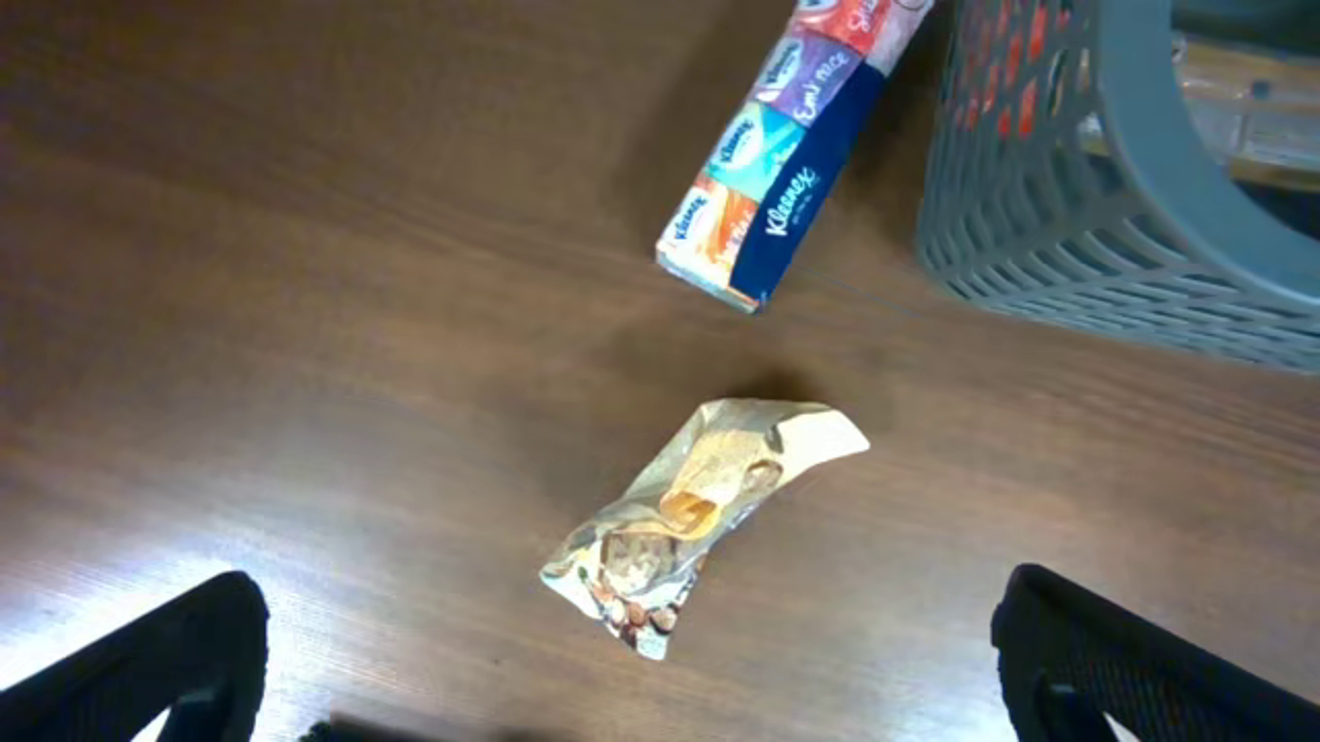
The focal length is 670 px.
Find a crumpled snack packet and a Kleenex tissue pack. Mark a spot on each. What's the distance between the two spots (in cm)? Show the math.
Crumpled snack packet: at (691, 514), depth ≈ 36.8 cm
Kleenex tissue pack: at (795, 135), depth ≈ 38.9 cm
Gap across the image ≈ 22.4 cm
Depth gap = 38.9 - 36.8 = 2.1 cm
Total distance = √(gap across the image² + depth gap²) = √(22.4² + 2.1²) = 22.5 cm
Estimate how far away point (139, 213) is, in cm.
45.0
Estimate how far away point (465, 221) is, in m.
0.449
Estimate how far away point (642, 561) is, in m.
0.367
